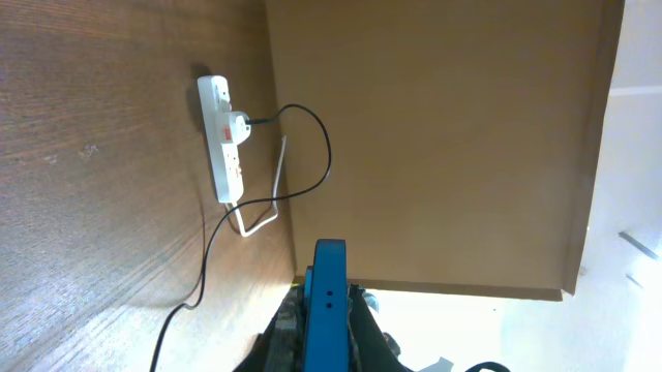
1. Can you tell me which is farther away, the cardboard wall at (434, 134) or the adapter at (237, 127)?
cardboard wall
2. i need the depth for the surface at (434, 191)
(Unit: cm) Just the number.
89.7
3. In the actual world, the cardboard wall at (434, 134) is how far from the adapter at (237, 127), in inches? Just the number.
20.8
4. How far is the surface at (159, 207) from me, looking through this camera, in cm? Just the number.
41.4
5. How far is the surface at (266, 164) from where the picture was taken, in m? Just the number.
0.806
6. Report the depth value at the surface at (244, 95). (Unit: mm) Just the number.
684
